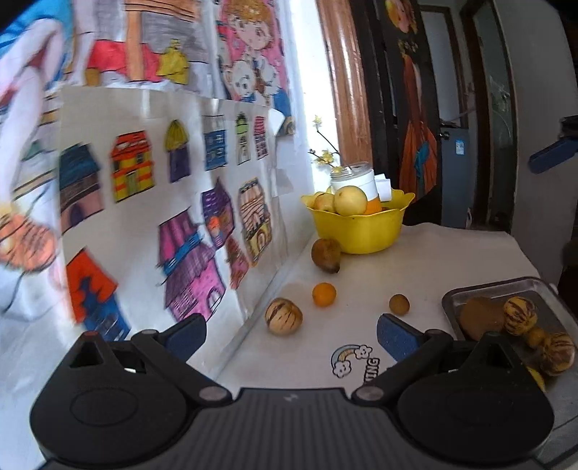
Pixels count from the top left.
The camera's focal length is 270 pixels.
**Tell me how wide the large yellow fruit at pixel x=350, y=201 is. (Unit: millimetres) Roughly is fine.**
About 56mm, judging by the image.

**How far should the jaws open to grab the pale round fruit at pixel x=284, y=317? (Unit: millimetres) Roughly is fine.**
Roughly 45mm.

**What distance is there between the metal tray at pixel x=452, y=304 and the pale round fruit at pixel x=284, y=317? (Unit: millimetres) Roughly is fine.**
Best guess: 231mm.

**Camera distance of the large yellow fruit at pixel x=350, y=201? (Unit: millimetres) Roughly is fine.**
412mm from the camera.

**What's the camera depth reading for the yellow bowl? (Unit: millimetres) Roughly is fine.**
The camera is 449mm from the yellow bowl.

